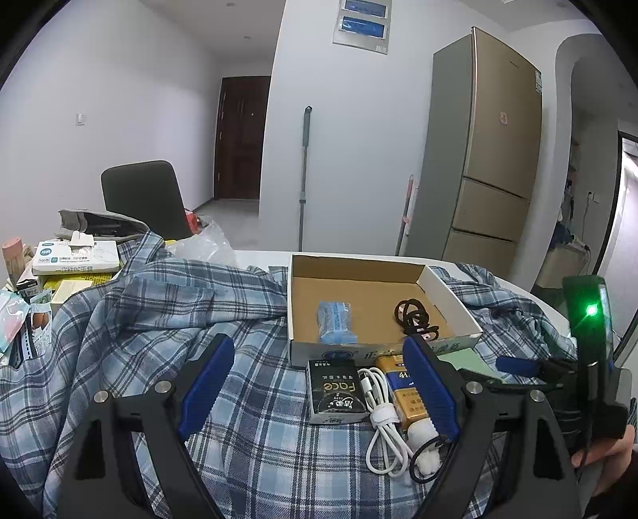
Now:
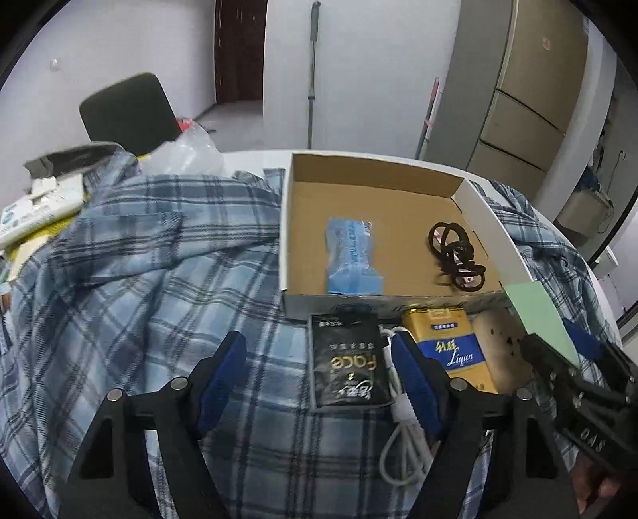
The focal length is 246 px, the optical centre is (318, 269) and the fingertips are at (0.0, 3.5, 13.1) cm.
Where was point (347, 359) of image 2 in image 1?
[335, 384]
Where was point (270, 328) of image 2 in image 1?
[280, 372]
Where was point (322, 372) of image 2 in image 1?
[317, 391]
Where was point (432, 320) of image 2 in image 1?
[397, 361]
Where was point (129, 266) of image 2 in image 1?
[170, 321]
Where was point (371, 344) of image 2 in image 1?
[351, 376]
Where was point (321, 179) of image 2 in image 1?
[313, 274]
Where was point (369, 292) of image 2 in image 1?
[348, 342]
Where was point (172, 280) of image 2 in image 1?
[205, 336]
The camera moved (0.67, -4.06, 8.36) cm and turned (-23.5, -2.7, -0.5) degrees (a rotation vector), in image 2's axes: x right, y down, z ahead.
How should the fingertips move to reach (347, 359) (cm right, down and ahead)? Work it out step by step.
In image 1: (335, 384)
Lens distortion: too large to triangulate
Depth: about 14.2 cm
Right of the camera: about 1.8 cm
Down from the camera: about 5.5 cm
From the fingertips = (right, down, depth) - fingertips = (1.8, 5.5, 14.2) - (0.0, 3.5, 13.1) = (1.8, 2.0, 1.1) cm
Between the fingers? no
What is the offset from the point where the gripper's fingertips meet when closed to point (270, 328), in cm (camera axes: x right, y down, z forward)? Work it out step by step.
In image 1: (280, 372)
Lens distortion: too large to triangulate
Depth: about 17.4 cm
Right of the camera: about -3.5 cm
Down from the camera: about 4.3 cm
From the fingertips = (right, down, depth) - fingertips = (-3.5, 4.3, 17.4) - (0.0, 3.5, 13.1) = (-3.5, 0.8, 4.3) cm
Between the fingers? no
